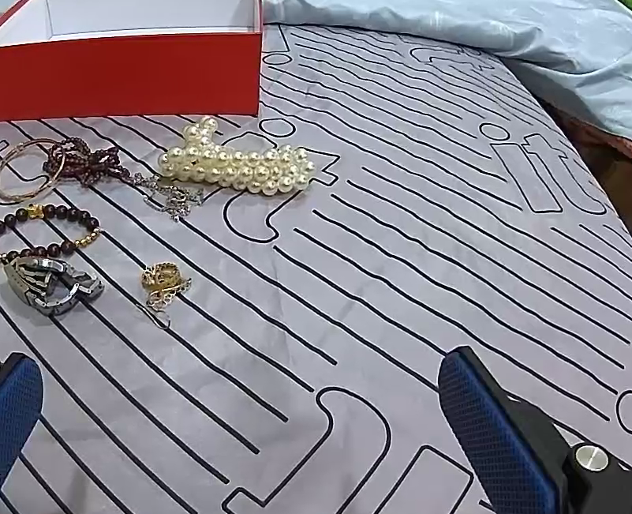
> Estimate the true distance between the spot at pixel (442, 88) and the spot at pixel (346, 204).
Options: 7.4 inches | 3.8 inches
7.4 inches
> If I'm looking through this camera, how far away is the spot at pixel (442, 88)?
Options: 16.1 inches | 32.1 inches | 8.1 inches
16.1 inches
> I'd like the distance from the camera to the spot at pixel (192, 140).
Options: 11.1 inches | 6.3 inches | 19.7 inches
11.1 inches
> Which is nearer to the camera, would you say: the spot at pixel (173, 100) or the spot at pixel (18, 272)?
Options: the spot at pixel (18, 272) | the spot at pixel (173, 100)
the spot at pixel (18, 272)
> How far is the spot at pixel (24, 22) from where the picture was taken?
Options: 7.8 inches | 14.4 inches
14.4 inches
